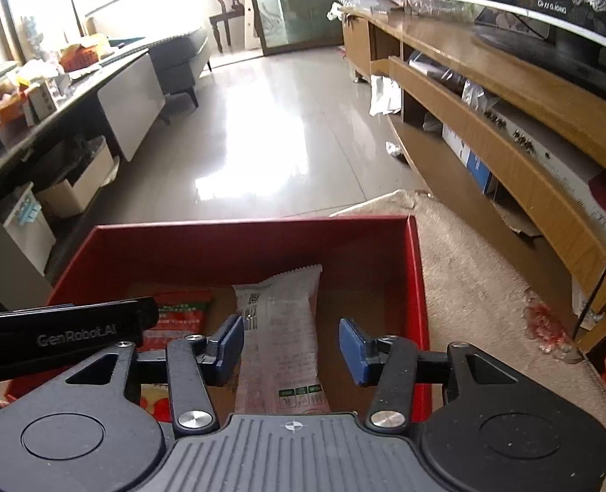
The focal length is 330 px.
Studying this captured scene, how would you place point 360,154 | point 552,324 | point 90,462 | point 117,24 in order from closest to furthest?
point 90,462, point 552,324, point 360,154, point 117,24

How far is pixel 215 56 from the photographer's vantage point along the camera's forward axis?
254.4 centimetres

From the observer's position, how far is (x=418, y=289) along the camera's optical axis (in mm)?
170

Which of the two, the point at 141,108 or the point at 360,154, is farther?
the point at 141,108

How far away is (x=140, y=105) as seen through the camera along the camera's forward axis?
1.05 metres

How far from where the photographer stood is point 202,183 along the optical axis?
949mm

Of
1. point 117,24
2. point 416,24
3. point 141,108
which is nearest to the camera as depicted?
point 416,24

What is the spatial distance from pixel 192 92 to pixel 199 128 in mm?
329

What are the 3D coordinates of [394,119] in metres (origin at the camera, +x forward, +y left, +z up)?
(0.800, -0.244, 0.337)

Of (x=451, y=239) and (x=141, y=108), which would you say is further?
(x=141, y=108)

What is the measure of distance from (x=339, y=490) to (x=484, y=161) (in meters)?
0.46

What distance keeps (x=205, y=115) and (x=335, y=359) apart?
1430 mm

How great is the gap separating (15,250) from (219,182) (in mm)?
615

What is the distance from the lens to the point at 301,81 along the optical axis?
1.54 metres

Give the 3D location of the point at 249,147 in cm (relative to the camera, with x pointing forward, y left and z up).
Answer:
(106.5, 18.2, 33.4)

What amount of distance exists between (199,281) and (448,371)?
23.9 cm

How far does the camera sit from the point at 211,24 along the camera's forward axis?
2.59m

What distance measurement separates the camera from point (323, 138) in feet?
3.40

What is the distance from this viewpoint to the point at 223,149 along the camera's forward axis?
1.09 meters

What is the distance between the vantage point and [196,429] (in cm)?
5.3

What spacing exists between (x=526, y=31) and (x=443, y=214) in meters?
0.69

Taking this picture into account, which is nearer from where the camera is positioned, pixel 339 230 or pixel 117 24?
pixel 339 230

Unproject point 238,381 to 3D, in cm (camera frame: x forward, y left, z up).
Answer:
(21.7, 4.6, -9.7)
